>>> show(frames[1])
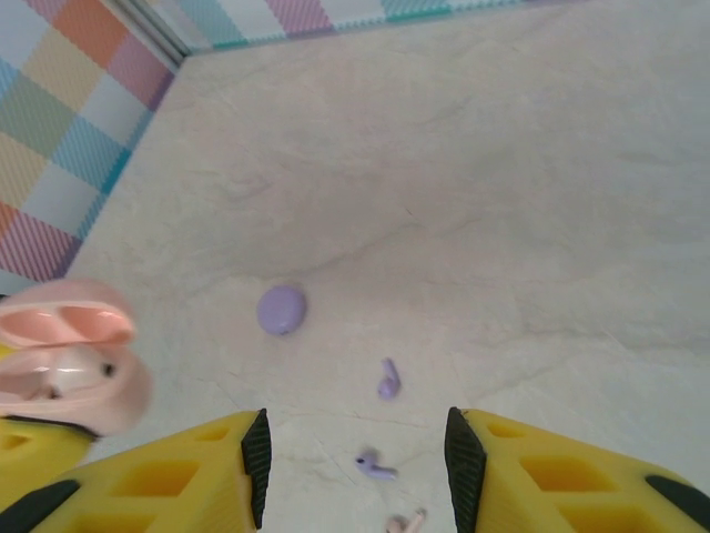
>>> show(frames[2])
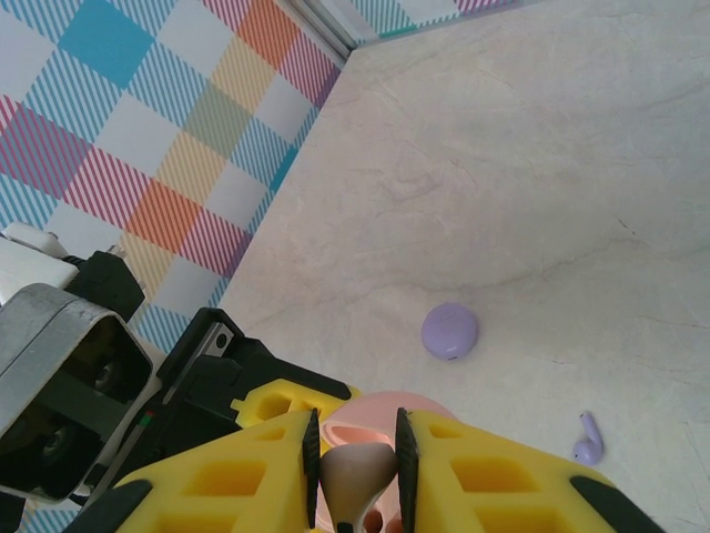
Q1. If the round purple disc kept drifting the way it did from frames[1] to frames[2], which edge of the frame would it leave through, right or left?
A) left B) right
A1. B

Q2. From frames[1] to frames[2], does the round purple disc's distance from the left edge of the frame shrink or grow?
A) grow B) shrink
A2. A

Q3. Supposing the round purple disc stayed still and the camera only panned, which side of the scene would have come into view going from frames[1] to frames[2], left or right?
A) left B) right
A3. A

